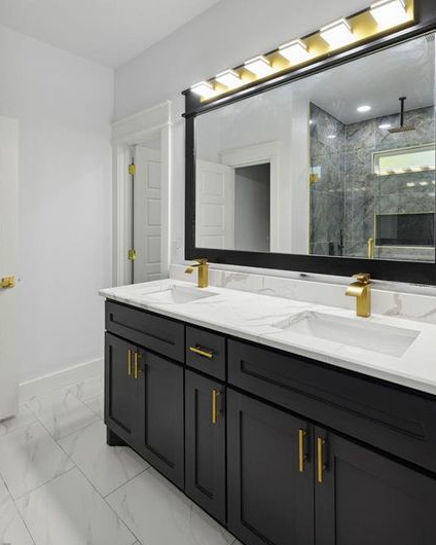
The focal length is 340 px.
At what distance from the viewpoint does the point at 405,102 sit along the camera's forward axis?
134 centimetres

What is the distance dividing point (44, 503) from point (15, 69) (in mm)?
2666

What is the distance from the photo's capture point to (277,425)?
1.15 m

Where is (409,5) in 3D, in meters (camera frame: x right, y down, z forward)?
(0.75, -1.04, 1.29)

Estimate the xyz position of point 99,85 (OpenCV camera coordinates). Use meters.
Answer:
(-1.00, -1.57, 2.80)

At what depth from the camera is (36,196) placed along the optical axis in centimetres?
251

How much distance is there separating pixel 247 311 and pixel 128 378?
773 mm

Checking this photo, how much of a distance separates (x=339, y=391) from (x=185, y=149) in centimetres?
182

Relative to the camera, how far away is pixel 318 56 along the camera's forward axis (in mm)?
1570

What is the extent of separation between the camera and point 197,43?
2.15 meters

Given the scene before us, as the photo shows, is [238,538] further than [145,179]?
No

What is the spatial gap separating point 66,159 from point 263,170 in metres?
1.70

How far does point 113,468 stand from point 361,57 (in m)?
2.31

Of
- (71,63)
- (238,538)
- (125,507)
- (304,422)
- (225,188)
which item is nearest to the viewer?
(304,422)

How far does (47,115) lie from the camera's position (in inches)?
99.2

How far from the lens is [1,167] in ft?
7.00

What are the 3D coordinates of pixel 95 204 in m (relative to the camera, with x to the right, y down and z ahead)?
(-1.04, -0.58, 2.87)

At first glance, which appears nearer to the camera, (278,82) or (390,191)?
(390,191)

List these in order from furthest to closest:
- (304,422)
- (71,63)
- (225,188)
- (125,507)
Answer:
(71,63) > (225,188) > (125,507) > (304,422)

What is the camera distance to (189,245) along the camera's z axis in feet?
7.51

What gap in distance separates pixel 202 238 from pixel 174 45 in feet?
4.51

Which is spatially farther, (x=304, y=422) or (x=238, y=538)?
(x=238, y=538)

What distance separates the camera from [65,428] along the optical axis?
219cm
